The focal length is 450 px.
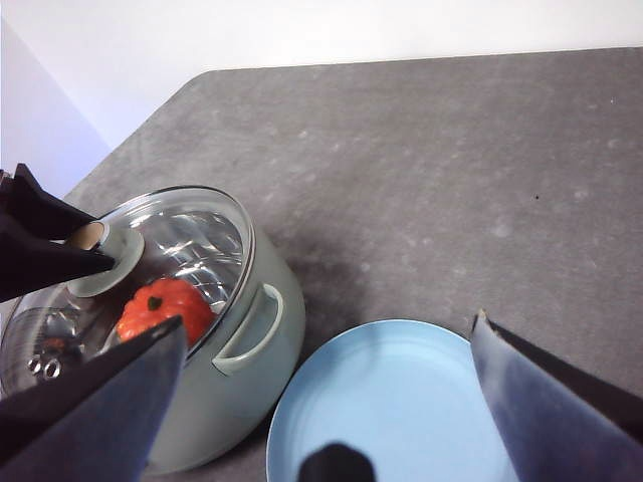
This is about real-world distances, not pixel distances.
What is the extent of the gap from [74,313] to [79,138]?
1.07 metres

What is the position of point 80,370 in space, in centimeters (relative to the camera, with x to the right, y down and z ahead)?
(-5.1, 2.7, 9.3)

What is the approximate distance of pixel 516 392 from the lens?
0.11m

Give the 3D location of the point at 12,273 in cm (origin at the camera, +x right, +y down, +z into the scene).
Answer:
(-20.9, 2.2, 30.0)

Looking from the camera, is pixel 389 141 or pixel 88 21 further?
pixel 88 21

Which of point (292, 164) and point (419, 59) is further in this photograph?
point (419, 59)

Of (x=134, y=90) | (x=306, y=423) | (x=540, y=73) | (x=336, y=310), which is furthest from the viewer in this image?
(x=134, y=90)

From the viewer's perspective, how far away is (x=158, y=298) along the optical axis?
409 millimetres

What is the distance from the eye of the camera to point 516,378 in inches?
4.14

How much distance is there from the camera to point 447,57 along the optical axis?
0.72 metres

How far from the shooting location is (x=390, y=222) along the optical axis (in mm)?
524

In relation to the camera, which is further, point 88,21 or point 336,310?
point 88,21

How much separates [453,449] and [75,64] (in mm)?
1371

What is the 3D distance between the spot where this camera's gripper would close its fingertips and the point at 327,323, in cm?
33.3

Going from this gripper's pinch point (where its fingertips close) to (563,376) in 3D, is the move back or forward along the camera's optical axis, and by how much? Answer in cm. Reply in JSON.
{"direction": "back", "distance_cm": 3.9}

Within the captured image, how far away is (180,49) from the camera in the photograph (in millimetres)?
1007

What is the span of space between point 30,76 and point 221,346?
1.22m

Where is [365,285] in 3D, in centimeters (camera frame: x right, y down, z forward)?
(3.8, 4.9, 47.7)

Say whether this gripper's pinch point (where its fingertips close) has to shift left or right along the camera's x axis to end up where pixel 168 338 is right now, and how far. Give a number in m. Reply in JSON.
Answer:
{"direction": "left", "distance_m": 0.040}

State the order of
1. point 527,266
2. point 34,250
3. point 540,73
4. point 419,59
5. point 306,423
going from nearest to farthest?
point 34,250
point 306,423
point 527,266
point 540,73
point 419,59

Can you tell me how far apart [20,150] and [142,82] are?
374 millimetres

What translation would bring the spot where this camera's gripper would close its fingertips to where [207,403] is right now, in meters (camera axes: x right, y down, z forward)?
(-0.091, 0.097, 0.207)

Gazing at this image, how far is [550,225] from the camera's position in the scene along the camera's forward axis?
0.45m

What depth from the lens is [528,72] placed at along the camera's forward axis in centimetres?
61.9

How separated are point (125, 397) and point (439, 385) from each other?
0.33 m

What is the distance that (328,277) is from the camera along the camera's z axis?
19.73 inches

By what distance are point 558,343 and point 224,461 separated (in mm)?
304
